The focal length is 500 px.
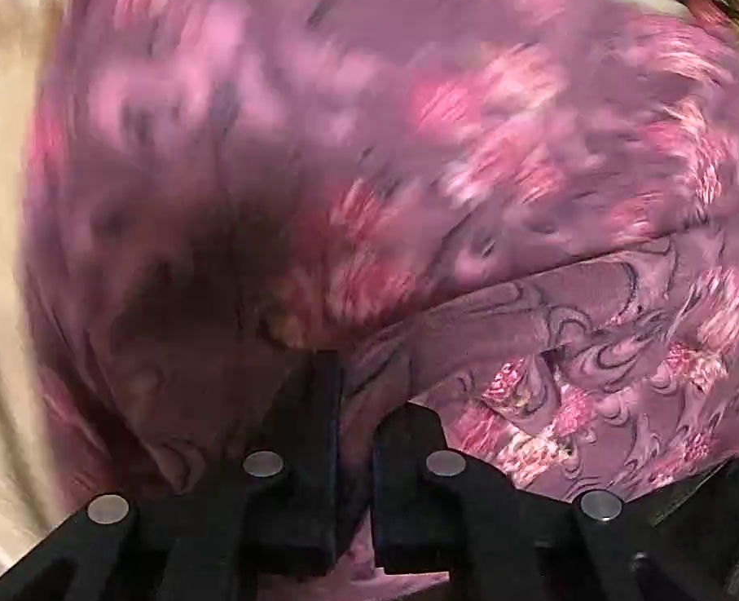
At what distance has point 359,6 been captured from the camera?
5.65 inches

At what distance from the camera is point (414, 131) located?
0.14 meters

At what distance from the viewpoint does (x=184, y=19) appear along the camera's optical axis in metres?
0.13

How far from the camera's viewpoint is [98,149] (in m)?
0.12

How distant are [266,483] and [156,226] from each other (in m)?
0.08

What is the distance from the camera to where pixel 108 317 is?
116mm

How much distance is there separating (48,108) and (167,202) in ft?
0.17

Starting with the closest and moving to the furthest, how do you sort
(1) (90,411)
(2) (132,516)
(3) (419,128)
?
(2) (132,516), (1) (90,411), (3) (419,128)

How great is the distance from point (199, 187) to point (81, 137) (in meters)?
0.04

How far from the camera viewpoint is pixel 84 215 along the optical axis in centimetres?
11.6

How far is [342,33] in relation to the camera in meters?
0.14

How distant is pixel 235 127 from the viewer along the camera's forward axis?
127 millimetres

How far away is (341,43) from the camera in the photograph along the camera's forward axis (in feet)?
0.46

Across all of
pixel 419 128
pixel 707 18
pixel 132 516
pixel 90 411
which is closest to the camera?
pixel 132 516

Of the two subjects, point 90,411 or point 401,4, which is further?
point 401,4

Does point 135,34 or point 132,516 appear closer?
point 132,516

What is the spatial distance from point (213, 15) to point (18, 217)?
0.08 metres

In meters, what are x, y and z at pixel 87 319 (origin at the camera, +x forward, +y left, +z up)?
(0.115, 0.072, -0.007)

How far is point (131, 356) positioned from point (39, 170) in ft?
0.20

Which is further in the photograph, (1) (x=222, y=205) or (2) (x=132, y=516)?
(1) (x=222, y=205)

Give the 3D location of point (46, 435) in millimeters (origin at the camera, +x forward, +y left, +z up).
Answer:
(111, 85, -39)

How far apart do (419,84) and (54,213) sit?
11.3 cm

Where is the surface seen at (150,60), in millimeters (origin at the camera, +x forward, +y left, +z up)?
(123, 63, 67)
